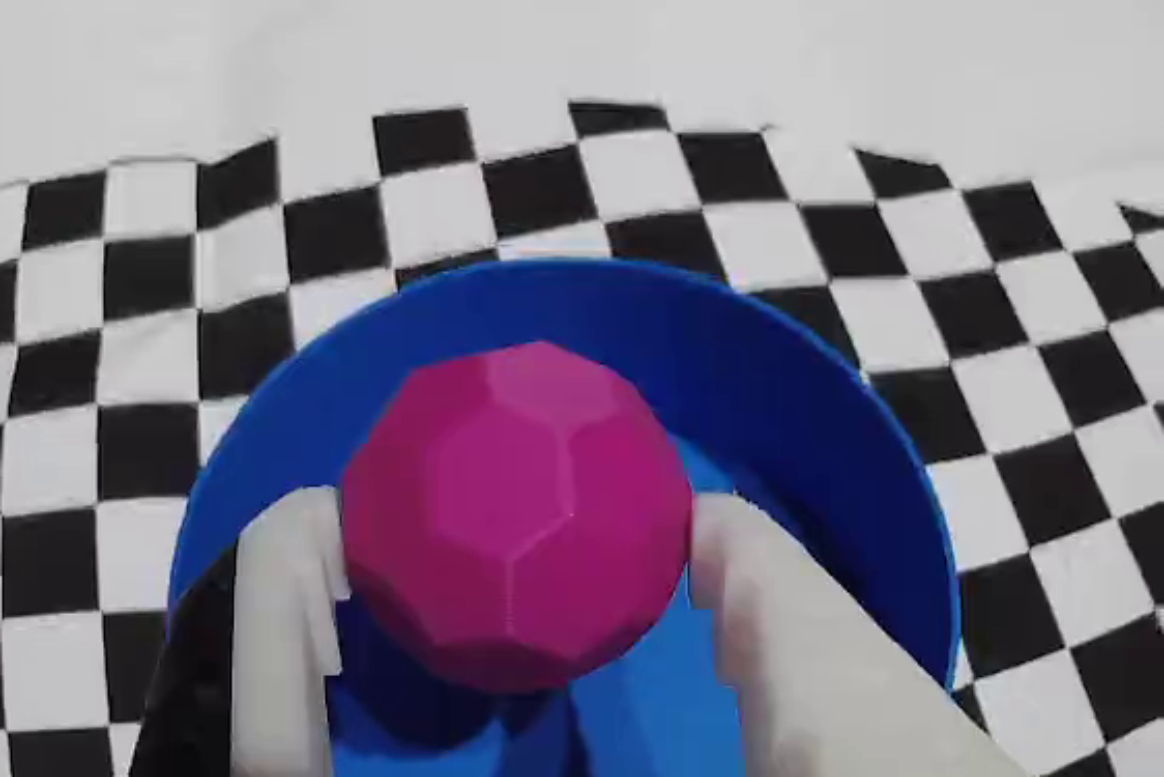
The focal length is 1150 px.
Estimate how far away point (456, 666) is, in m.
0.112
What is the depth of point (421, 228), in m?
0.218
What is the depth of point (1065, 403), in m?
0.200
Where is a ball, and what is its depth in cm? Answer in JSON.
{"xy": [516, 510], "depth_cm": 10.7}
